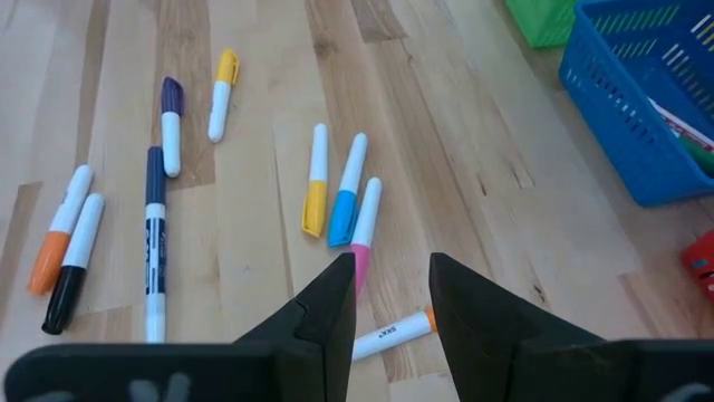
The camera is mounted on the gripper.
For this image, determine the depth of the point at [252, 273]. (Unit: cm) 22
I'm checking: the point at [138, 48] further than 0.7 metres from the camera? nope
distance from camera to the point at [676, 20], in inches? 11
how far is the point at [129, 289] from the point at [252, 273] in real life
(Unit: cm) 7
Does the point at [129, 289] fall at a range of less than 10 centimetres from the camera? nope
